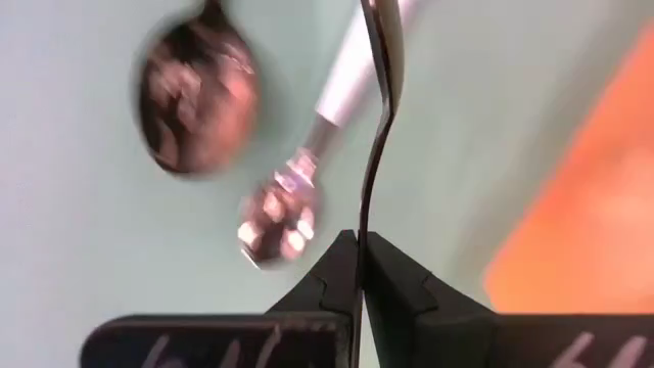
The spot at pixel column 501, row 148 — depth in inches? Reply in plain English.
5.9 in, roughly.

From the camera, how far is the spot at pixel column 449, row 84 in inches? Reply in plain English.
It's roughly 5.2 in from the lens.

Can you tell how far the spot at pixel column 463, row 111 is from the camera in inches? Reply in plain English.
The camera is 5.5 in from the spot at pixel column 463, row 111.

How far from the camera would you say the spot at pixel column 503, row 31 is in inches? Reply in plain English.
Approximately 5.0 in.

